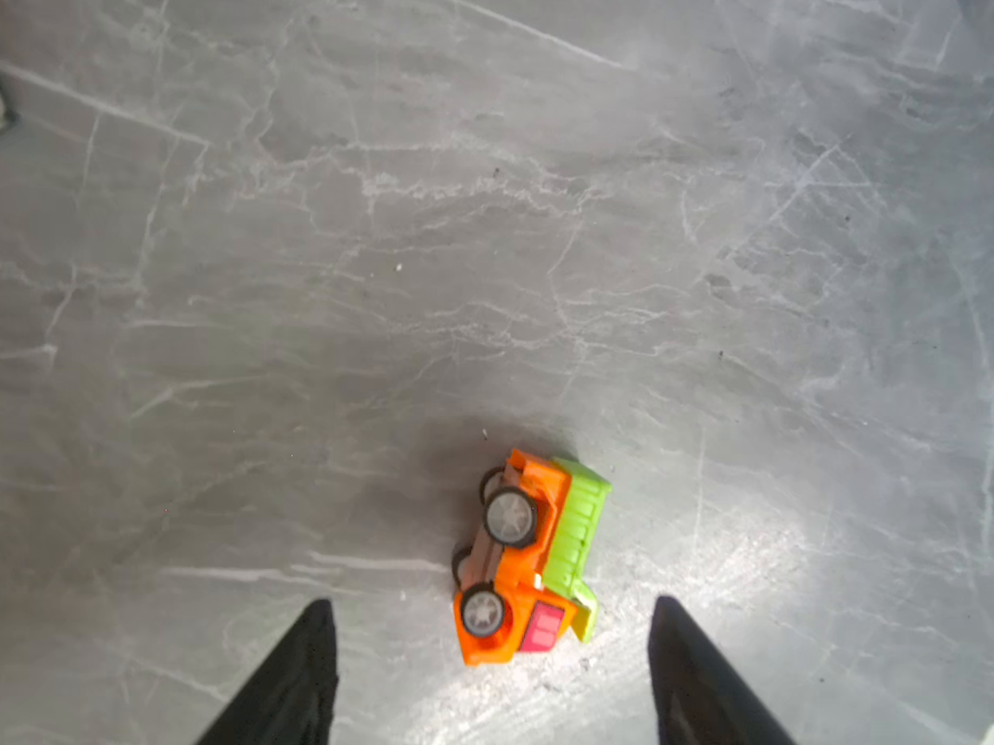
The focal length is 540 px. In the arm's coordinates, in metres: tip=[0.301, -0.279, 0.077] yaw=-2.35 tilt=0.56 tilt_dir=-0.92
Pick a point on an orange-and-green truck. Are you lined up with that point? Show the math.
Orange-and-green truck: pixel (528, 559)
Spot straight below the gripper: (485, 558)
Gap right in the picture: about 0.010 m
Gap up in the picture: about 0.000 m
Picture right, in the arm's axes = (cos(yaw), sin(yaw)) = (cos(-2.35), sin(-2.35)) = (-0.703, -0.711)
Picture up, in the arm's axes = (-sin(yaw), cos(yaw)) = (0.711, -0.703)
Move = gap right * picture right + gap up * picture up = 0.010 * (-0.703, -0.711) + 0.000 * (0.711, -0.703) = (-0.007, -0.007) m
New position = tip + move = (0.301, -0.279) + (-0.007, -0.007) = (0.294, -0.286) m
Length of the move = sqrt((-0.007)^2 + (-0.007)^2) = 0.010 m
Lined up (within 0.02 m)? 0.010 < 0.02, so yes
